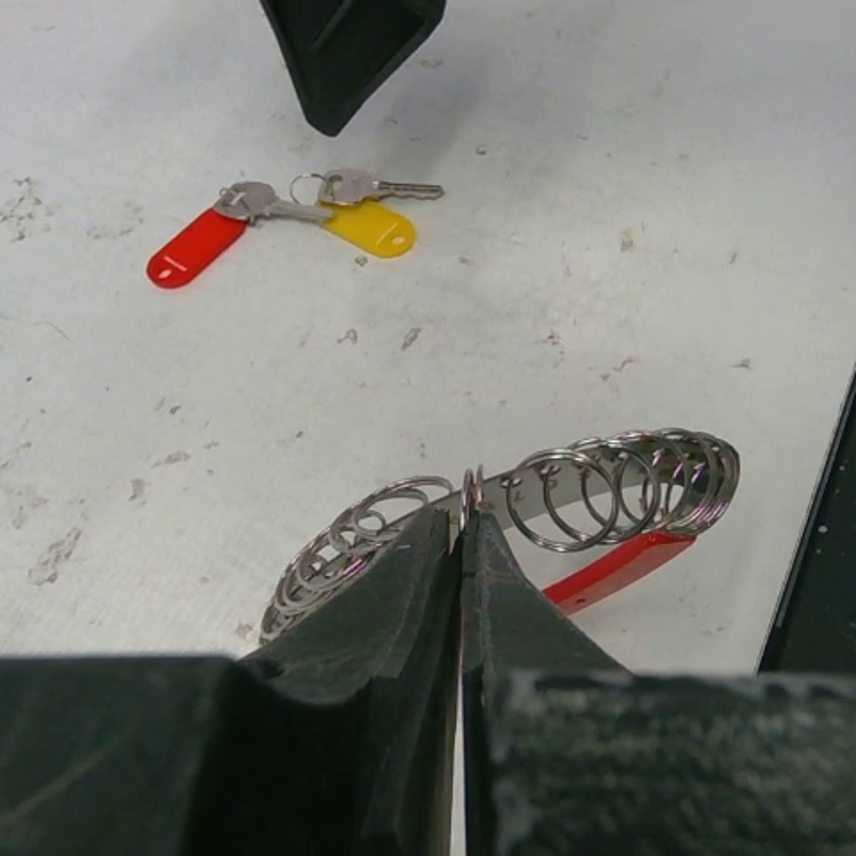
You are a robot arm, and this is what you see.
**Question:** Would panning the wrist camera slightly left bring the red-tagged key at (214,230) nearer the image centre?
**Answer:** yes

**Question:** Is the bare silver key at (350,186) the wrong answer to 'which is more to the right in this image, the bare silver key at (350,186) or the red-tagged key at (214,230)?'
**Answer:** no

